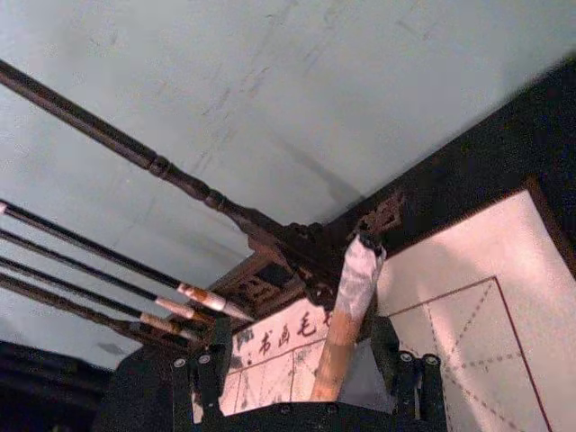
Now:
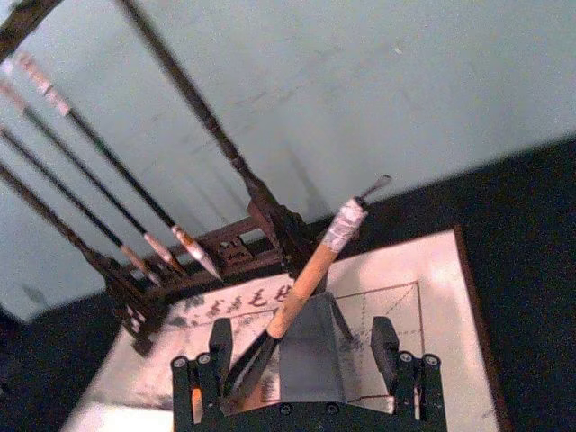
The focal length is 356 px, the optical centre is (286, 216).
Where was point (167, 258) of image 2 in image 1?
[190, 315]
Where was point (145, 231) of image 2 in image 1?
[155, 296]
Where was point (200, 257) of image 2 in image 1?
[221, 307]
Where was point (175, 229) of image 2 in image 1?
[182, 288]
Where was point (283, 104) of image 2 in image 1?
[255, 96]
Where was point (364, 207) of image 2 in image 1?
[374, 249]
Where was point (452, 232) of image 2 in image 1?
[525, 192]
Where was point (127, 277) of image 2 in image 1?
[165, 337]
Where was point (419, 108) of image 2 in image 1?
[429, 35]
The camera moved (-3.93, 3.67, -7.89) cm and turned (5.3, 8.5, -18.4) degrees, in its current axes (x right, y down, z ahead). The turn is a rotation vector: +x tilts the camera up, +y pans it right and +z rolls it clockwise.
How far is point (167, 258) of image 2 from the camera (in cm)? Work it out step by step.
Same point in image 1: (190, 315)
Lens distortion: small
Without the rotation = (190, 315) rotated by (-5.3, -8.5, 18.4) degrees = (93, 310)
Parallax in x = 93 − 167 = -74 px
Pixels from centre = 93 − 286 = -193 px
Depth = (focal length × move right − pixels from centre × move ahead) / parallax = (356 × (-3.93) − (-193) × (-7.89)) / (-74) = (-1399.08 − 1522.77) / (-74) = -2921.85 / (-74) = 39.5 cm
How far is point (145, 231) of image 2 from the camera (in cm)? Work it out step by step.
Same point in image 1: (155, 296)
Lens distortion: small
Without the rotation = (155, 296) rotated by (-5.3, -8.5, 18.4) degrees = (62, 279)
Parallax in x = 62 − 145 = -83 px
Pixels from centre = 62 − 286 = -224 px
Depth = (focal length × move right − pixels from centre × move ahead) / parallax = (356 × (-3.93) − (-224) × (-7.89)) / (-83) = (-1399.08 − 1767.36) / (-83) = -3166.44 / (-83) = 38.1 cm
